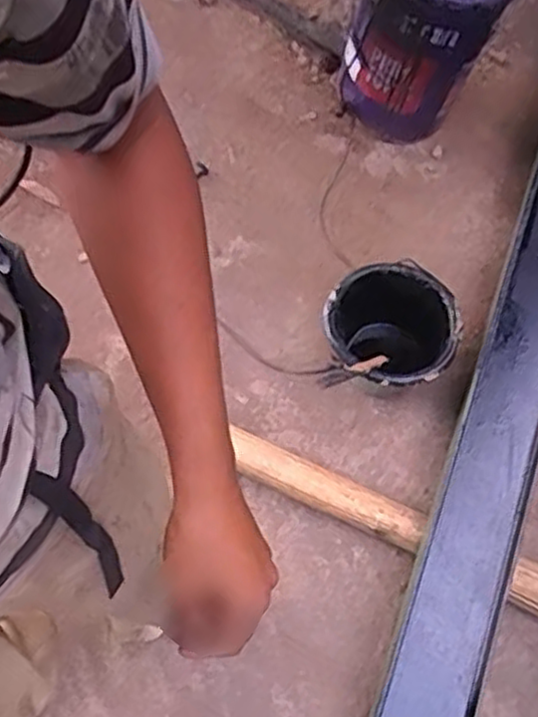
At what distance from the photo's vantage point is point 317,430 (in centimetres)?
139.9

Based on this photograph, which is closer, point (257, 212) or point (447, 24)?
point (447, 24)

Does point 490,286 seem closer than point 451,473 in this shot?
No

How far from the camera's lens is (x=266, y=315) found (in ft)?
4.98

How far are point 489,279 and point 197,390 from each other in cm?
118.0

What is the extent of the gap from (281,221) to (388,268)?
0.37 metres

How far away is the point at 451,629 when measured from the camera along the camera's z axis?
3.671ft

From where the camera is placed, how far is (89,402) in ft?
1.93

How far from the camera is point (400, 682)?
3.601ft

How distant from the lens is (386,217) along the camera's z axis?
5.287 ft

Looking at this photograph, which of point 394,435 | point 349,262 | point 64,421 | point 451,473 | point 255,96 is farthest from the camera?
point 255,96

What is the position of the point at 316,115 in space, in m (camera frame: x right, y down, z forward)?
(0.112, -0.554, 1.750)

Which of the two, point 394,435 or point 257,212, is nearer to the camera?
point 394,435

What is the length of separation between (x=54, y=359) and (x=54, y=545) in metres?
0.15

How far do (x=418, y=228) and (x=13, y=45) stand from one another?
1380 millimetres

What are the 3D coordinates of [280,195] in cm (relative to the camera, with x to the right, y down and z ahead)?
(2.8, -35.7, 167.7)

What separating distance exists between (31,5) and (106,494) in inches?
16.40

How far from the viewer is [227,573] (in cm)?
48.8

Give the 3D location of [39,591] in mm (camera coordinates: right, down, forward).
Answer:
(-192, 195, 603)

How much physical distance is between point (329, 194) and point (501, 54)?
0.59 meters

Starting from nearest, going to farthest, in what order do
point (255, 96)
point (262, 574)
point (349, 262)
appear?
point (262, 574)
point (349, 262)
point (255, 96)

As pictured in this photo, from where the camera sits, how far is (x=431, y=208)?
1.63m

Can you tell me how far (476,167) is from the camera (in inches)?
66.66
